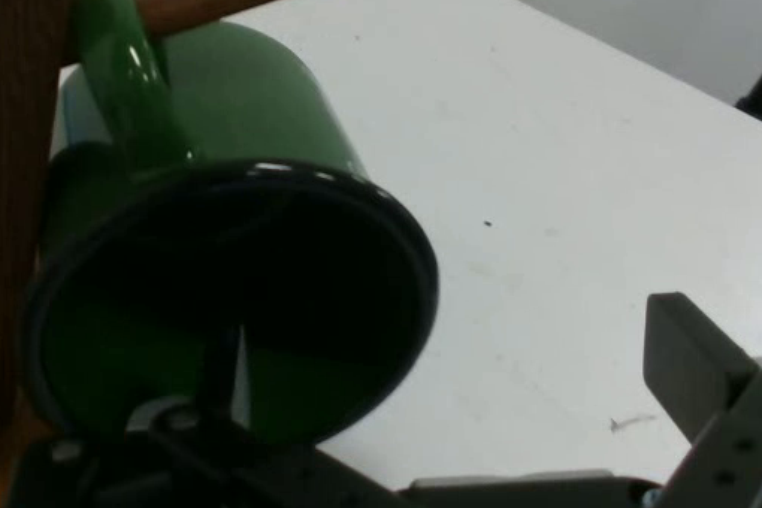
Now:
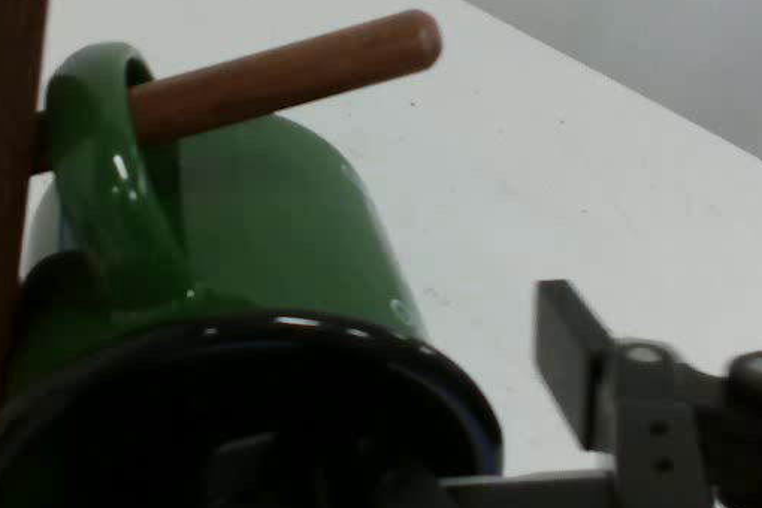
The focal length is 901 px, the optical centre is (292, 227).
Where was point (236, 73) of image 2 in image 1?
out of view
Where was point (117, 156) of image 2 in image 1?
[131, 46]
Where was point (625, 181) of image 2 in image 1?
[545, 101]
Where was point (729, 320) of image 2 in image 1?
[638, 214]
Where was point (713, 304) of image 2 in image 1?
[623, 201]
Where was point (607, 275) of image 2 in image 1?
[531, 181]
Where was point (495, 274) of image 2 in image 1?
[433, 183]
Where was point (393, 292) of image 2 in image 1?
[347, 156]
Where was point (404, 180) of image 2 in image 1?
[348, 105]
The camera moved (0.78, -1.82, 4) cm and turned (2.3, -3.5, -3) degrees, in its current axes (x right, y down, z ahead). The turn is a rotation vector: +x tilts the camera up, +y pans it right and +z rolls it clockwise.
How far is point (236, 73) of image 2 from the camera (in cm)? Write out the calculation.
In image 1: out of view, so can't triangulate
Depth by eye: about 14.0 cm
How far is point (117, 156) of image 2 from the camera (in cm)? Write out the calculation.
In image 1: (131, 46)
Lens distortion: small
With the camera's turn undone = (131, 46) rotated by (-2.3, 3.5, 3) degrees = (197, 78)
Parallax in x = 197 - 117 = 80 px
Pixels from centre = 197 - 292 = -95 px
Depth = (focal length * move right - pixels from centre * move ahead) / parallax = (901 * 0.78 - (-95) * 4) / 80 = (702.78 - (-380)) / 80 = 1082.78 / 80 = 13.5 cm
